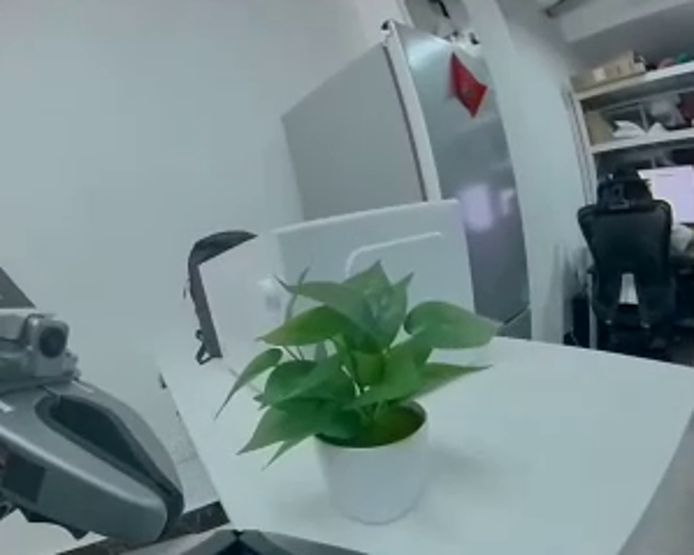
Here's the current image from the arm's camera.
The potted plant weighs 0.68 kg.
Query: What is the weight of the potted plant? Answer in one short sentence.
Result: The potted plant weighs 0.68 kg.
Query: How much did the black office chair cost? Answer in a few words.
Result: Can't tell from the photo.
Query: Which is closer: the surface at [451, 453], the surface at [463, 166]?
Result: The surface at [451, 453].
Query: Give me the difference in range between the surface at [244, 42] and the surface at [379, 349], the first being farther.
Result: 1.083 meters.
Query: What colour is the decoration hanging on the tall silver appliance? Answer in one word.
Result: Red
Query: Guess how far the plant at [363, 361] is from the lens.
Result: 0.247 meters.
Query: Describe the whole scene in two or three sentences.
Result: A leafy green plant in a white pot stands on a white table, with a pale panel and a dark bag behind it. A tall silver appliance with a red decoration stands against the wall. On the right are a black office chair, a lit screen and shelves holding various items, and part of a grey mechanical gripper shows at the lower left.
